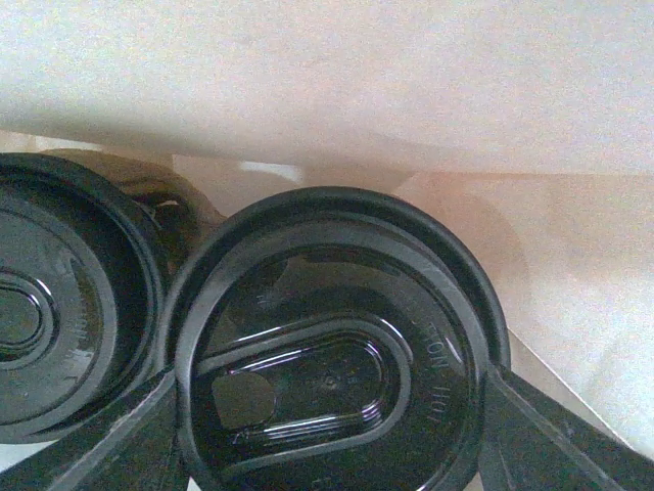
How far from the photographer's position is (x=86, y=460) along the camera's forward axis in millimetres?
60

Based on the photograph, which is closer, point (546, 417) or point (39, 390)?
point (546, 417)

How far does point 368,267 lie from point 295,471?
0.184 feet

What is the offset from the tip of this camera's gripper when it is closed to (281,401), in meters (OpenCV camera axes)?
(-0.014, 0.008, 0.010)

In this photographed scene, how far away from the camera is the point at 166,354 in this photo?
102mm

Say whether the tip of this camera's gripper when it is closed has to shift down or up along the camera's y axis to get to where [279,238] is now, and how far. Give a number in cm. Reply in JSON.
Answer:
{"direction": "up", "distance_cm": 3.5}

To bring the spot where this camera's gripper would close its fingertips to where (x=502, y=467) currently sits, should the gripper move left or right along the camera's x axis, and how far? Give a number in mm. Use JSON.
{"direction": "right", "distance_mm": 37}

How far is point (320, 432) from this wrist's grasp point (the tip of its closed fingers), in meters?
0.019

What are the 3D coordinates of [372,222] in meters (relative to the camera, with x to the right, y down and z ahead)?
(0.013, -0.006, 0.106)

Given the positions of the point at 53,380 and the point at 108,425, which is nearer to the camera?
the point at 108,425

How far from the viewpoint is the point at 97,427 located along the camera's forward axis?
6.4 centimetres

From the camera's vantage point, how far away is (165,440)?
8.6cm

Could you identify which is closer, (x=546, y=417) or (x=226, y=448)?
(x=546, y=417)

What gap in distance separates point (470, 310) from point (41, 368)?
123 mm

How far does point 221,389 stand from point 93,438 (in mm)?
41

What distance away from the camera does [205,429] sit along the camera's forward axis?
9.8cm

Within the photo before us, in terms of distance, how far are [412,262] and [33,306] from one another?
0.108 metres

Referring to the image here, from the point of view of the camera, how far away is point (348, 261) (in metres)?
0.104

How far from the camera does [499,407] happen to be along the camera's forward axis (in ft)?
0.290

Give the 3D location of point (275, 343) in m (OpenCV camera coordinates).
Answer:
(-0.012, 0.025, 0.104)

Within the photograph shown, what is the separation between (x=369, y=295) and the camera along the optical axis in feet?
0.347

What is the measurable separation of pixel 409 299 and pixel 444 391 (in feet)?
0.084

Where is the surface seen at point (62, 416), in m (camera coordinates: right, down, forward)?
(-0.077, 0.050, 0.117)

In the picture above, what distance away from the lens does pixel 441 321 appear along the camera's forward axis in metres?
0.104
